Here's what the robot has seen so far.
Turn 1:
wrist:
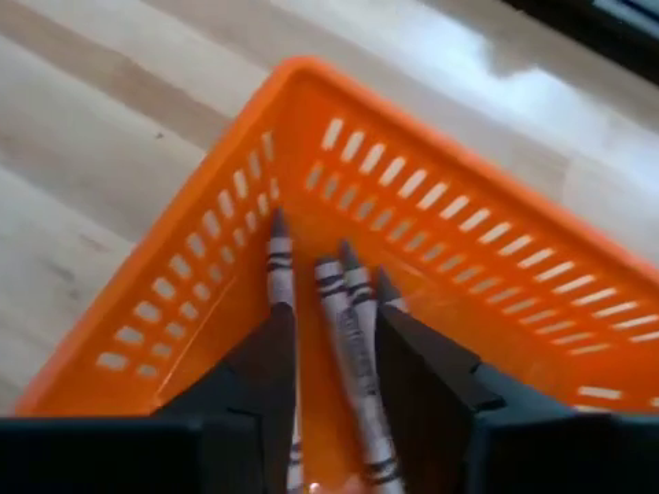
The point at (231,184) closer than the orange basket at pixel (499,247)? yes
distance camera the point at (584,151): 7.9 inches
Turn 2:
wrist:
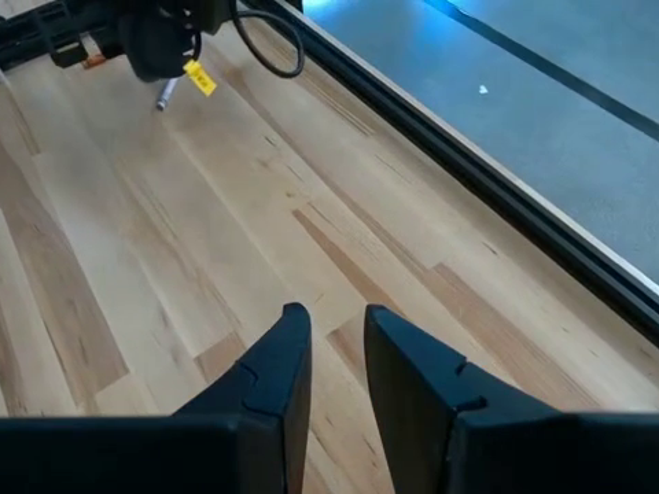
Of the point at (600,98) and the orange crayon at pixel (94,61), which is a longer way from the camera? the point at (600,98)
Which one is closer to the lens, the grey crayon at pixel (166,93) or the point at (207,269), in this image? the point at (207,269)
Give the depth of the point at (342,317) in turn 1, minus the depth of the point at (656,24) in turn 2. -70.5 inches
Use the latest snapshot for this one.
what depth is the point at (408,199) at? 15.8 inches
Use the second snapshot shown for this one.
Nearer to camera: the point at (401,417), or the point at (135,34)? the point at (401,417)
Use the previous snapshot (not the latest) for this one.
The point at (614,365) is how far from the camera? 6.0 inches
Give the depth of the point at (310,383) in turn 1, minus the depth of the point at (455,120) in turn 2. -60.4 inches
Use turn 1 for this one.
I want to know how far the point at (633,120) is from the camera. 8.2 inches
